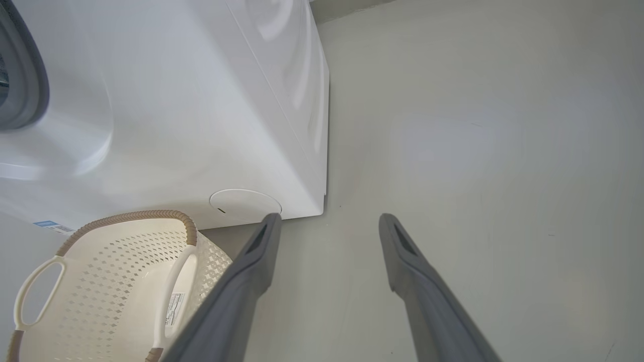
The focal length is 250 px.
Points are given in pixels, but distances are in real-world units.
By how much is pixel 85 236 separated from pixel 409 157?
0.536 meters

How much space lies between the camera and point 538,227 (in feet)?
0.995

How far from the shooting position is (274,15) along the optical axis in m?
0.293

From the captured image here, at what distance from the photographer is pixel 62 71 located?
203mm

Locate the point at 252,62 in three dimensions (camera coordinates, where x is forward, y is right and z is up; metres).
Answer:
(0.223, -0.062, 0.107)

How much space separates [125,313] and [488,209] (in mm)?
601

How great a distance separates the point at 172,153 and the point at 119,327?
353mm

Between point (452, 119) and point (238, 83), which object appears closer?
point (238, 83)

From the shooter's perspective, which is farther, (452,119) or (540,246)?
(452,119)

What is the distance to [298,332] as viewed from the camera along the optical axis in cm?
32.0

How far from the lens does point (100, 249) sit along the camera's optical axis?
39.7 cm

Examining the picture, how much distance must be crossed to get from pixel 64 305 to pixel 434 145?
0.635 m

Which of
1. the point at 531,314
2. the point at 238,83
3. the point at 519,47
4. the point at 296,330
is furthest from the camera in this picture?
the point at 519,47

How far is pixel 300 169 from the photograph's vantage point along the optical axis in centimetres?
31.0

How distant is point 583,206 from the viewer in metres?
0.299

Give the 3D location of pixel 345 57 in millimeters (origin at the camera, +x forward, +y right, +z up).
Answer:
(674, 67, 339)

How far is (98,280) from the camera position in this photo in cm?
40.0

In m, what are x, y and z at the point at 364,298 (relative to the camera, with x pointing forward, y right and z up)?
(0.320, 0.057, -0.152)

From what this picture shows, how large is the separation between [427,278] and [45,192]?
51.0 centimetres

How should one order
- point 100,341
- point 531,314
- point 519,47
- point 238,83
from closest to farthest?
point 238,83, point 531,314, point 100,341, point 519,47

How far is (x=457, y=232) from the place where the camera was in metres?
0.331

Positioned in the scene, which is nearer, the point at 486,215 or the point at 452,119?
the point at 486,215

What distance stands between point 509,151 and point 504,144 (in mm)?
16
